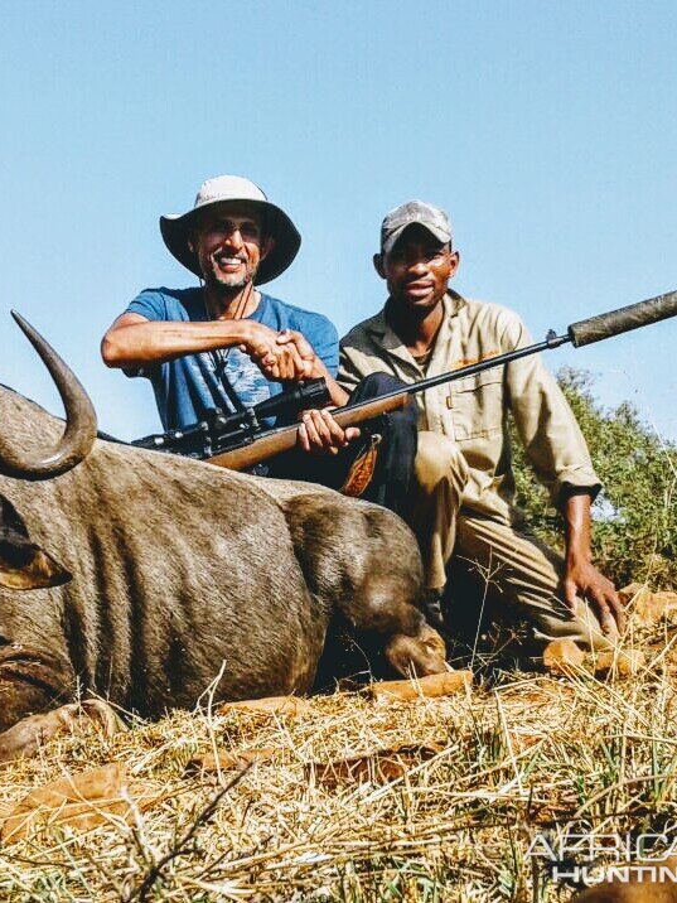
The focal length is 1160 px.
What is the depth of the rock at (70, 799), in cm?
269.1
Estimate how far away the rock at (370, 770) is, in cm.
279.1
